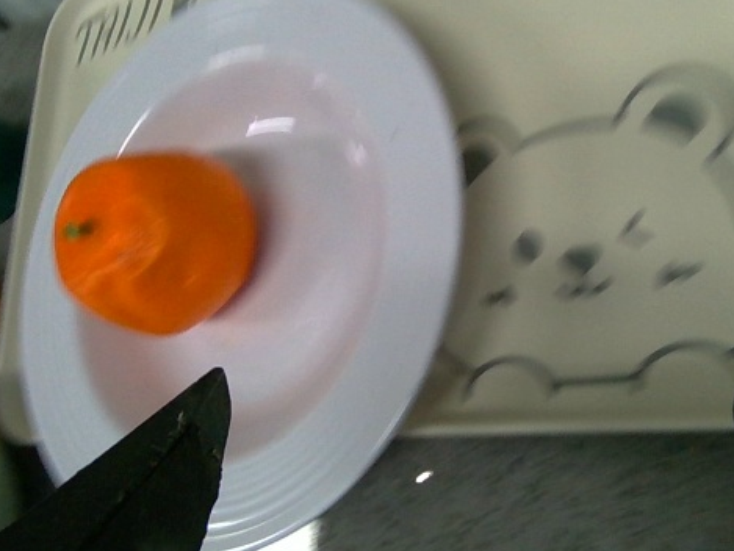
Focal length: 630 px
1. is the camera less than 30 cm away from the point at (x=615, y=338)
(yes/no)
yes
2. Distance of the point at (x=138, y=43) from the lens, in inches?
About 13.7 in from the camera.
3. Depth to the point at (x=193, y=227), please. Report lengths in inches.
Around 9.4 in.
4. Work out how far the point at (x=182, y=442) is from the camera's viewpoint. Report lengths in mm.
Its depth is about 86 mm.
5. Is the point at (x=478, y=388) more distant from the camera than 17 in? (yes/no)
no
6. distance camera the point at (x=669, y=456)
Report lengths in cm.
Looks like 19.1 cm.
